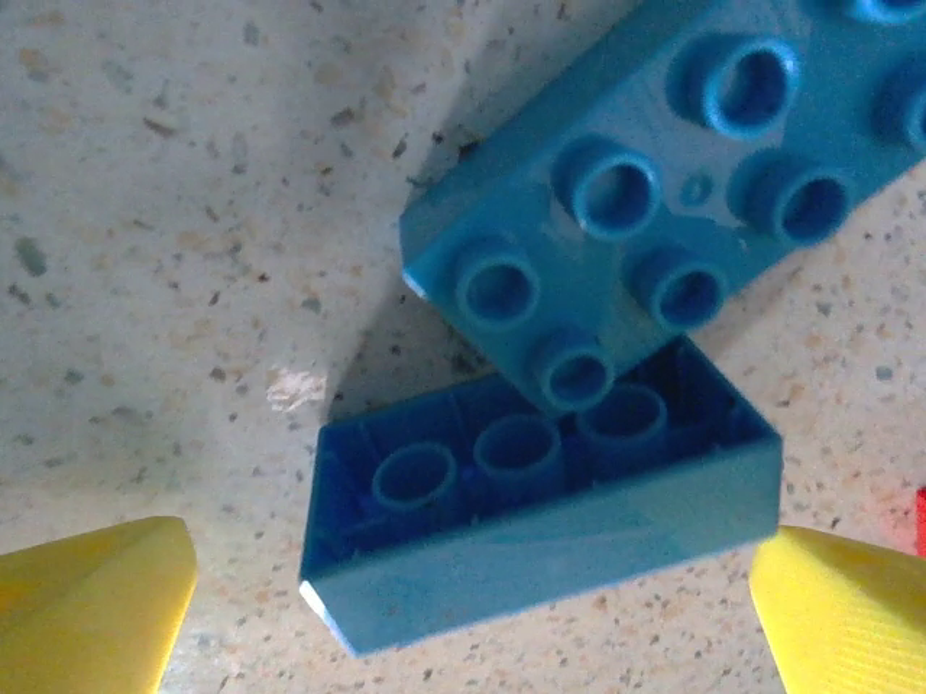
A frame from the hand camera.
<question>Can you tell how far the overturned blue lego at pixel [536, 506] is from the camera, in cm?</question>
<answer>7.3 cm</answer>
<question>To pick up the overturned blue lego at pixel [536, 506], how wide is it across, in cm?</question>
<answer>3.4 cm</answer>
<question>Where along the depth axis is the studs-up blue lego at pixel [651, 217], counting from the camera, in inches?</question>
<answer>2.4 in</answer>
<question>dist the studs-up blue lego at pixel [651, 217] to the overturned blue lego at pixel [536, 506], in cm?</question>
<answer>3.8 cm</answer>
